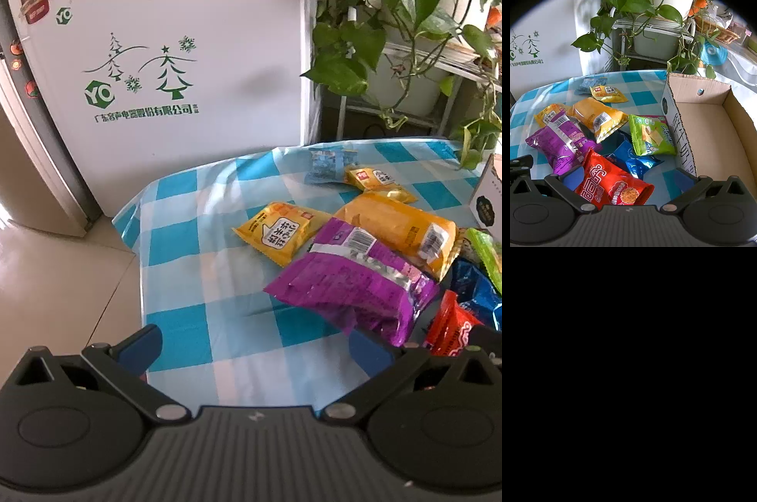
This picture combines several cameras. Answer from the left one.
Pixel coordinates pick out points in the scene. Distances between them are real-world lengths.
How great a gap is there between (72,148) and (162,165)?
0.248 meters

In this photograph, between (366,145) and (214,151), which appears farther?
(214,151)

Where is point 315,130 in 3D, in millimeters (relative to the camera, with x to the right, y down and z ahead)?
(127, -241, 531)

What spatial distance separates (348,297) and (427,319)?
0.356 ft

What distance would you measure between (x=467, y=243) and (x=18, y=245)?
115.4 cm

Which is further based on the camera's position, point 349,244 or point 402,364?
point 349,244

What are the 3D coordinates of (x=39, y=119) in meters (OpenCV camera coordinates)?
(-0.470, -0.294, 0.458)

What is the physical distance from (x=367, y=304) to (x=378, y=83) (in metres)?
0.584

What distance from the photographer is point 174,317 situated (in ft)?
0.795

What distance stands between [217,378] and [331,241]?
0.454 ft

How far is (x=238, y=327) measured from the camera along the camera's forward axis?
23.2 cm

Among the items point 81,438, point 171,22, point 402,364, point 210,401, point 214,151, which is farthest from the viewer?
point 214,151

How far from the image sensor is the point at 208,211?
1.066ft

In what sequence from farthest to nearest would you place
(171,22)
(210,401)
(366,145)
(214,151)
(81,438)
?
1. (214,151)
2. (366,145)
3. (171,22)
4. (210,401)
5. (81,438)

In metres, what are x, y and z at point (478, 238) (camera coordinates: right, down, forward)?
(0.205, -0.013, 0.200)

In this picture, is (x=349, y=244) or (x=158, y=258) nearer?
(x=349, y=244)

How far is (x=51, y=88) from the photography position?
0.397 meters

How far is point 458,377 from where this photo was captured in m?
0.060

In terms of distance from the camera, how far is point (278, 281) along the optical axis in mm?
206

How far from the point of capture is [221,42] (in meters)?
0.295

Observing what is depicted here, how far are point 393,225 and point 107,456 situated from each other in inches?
9.70

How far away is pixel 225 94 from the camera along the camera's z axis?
36.2cm

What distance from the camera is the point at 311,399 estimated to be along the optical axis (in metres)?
0.190
